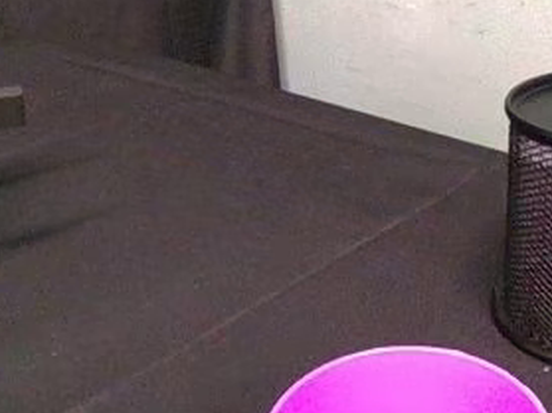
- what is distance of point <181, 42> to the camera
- Approx. 100 cm.
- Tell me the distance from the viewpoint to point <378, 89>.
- Approx. 96 cm.
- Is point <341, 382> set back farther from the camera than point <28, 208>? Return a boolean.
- False
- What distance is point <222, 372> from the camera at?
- Approx. 32 cm.
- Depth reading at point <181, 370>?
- Approx. 33 cm.
